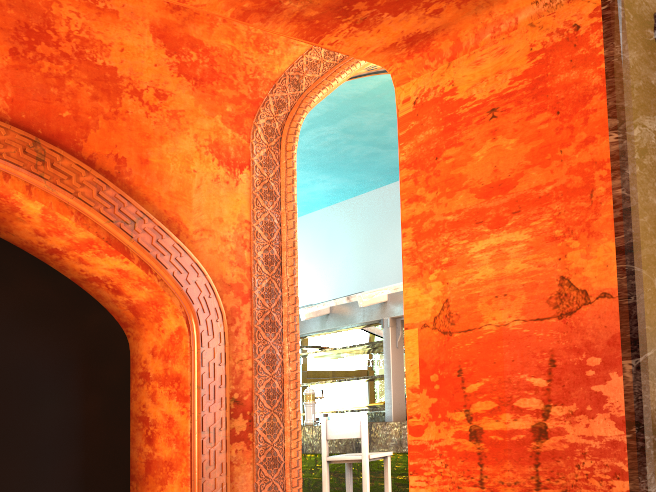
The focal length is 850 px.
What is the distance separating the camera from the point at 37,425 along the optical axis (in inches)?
214

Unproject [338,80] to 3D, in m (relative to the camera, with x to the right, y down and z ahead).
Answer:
(0.07, -1.10, 5.95)

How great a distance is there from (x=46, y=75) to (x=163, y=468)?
2.27 metres

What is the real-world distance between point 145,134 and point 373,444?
4748 mm

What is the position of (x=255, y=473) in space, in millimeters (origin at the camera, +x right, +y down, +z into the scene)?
(-397, 1354, 5191)

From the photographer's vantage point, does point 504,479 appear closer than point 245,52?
Yes

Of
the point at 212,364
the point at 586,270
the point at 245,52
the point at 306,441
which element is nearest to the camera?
the point at 586,270

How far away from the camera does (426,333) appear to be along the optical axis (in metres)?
3.23

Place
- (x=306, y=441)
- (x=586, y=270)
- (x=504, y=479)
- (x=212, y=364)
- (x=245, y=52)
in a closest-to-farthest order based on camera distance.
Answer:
(x=586, y=270)
(x=504, y=479)
(x=212, y=364)
(x=245, y=52)
(x=306, y=441)

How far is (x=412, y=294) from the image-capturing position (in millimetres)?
3330

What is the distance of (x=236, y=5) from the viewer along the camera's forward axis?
10.1 feet

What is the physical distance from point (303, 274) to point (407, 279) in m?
10.2

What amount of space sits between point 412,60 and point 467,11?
412 mm

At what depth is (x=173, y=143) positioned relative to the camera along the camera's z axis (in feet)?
17.4

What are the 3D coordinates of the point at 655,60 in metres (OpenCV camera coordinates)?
(1.05, -0.62, 2.70)

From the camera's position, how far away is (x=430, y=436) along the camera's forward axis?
3.16 metres

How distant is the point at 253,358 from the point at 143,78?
1.73m

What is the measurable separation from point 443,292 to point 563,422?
2.48ft

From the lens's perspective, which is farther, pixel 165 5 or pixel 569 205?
pixel 165 5

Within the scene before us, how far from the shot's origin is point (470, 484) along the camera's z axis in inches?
116

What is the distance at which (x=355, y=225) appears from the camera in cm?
1247

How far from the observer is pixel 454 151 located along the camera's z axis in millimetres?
3199

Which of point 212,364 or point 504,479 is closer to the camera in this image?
point 504,479
